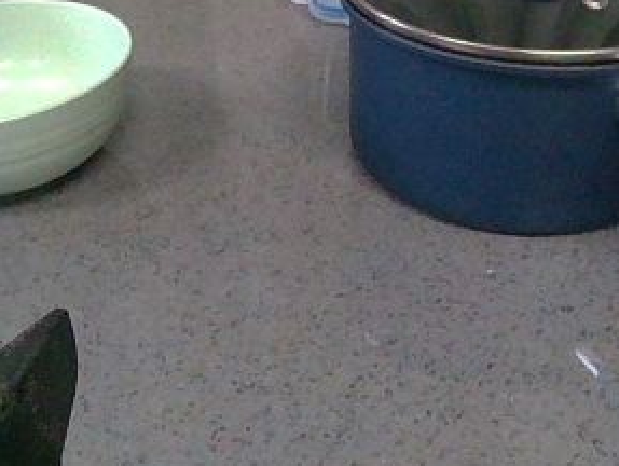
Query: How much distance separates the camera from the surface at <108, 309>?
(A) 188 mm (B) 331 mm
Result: (B) 331 mm
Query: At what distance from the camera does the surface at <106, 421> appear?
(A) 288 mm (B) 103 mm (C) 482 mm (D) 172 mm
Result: (A) 288 mm
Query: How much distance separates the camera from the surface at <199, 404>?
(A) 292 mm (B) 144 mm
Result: (A) 292 mm
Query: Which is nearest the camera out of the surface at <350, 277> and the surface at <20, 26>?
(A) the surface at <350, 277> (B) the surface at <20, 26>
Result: (A) the surface at <350, 277>
